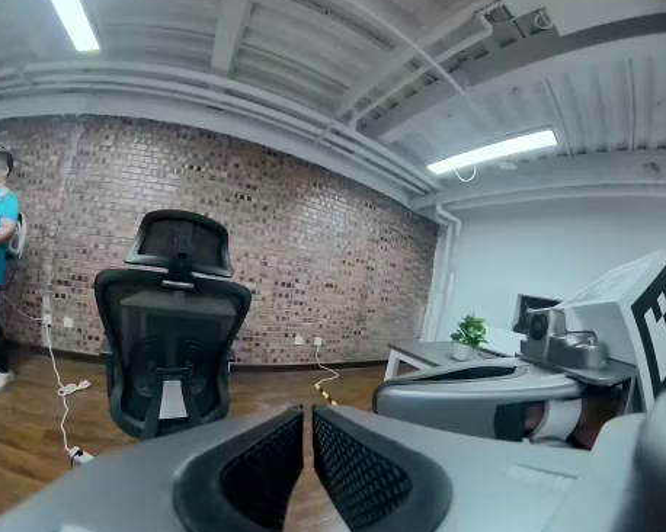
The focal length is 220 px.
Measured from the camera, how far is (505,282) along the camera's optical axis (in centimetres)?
241.5

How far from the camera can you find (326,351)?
2.526m

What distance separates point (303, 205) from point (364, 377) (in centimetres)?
214.4

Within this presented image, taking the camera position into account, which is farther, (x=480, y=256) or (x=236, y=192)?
(x=480, y=256)

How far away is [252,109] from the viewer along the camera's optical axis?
175.1 cm

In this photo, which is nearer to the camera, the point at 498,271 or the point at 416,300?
the point at 498,271

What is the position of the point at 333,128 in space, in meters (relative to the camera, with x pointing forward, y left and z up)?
(2.089, -0.030, 1.390)

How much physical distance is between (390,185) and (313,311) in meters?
2.018

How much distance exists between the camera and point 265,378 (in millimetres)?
1998

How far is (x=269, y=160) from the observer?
218.1 centimetres

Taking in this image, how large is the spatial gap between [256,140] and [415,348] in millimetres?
2381

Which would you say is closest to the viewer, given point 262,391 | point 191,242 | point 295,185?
point 191,242

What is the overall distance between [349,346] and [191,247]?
2.484 metres

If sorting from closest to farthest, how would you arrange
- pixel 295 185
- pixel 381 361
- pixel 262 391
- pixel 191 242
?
1. pixel 191 242
2. pixel 262 391
3. pixel 295 185
4. pixel 381 361

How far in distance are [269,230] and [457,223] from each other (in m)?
2.589

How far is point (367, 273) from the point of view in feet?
9.270

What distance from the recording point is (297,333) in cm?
233.6

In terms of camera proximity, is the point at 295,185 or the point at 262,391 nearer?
the point at 262,391

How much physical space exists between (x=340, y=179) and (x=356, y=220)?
0.527 metres

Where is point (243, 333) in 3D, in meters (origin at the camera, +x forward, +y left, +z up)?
(2.035, 0.910, -0.678)

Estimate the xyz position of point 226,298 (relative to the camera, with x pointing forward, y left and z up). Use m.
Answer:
(0.701, 0.372, -0.108)

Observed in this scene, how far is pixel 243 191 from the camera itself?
204.4cm

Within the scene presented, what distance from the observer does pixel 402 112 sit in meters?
1.994
